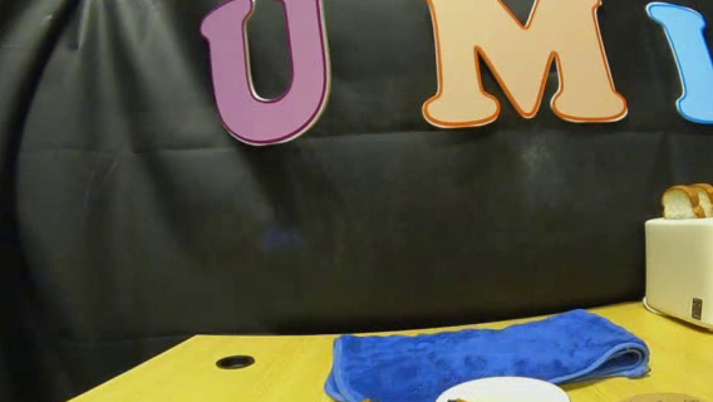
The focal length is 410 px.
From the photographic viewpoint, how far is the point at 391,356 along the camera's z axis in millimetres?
383

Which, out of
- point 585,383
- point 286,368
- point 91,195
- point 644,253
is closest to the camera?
point 585,383

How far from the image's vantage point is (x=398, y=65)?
571 mm

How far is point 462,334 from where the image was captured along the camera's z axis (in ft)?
1.41

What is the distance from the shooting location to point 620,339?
29.8 cm

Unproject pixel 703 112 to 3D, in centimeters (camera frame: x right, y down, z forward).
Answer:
(60.5, -20.1, 50.2)

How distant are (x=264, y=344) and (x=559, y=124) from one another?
1.914 ft

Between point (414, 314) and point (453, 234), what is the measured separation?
0.15 m

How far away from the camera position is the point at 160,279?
617mm

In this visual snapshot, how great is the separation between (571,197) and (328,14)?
50.3 cm

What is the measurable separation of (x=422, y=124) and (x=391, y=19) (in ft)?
0.68

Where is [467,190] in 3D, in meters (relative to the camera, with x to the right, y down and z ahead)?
(0.159, -0.019, 0.563)

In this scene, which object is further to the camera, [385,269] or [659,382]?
[385,269]

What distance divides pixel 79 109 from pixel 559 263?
877 mm

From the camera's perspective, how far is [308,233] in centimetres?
60.2

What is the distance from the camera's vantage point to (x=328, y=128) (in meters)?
0.59

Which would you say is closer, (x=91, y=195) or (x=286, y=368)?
(x=286, y=368)

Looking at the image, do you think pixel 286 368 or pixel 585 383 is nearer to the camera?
pixel 585 383

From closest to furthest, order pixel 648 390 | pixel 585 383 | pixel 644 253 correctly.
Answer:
1. pixel 648 390
2. pixel 585 383
3. pixel 644 253

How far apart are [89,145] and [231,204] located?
30.8cm

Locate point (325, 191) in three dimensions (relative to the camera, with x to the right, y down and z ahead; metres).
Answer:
(-0.046, -0.016, 0.593)

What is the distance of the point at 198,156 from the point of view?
62.8cm

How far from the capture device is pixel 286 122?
1.890 feet
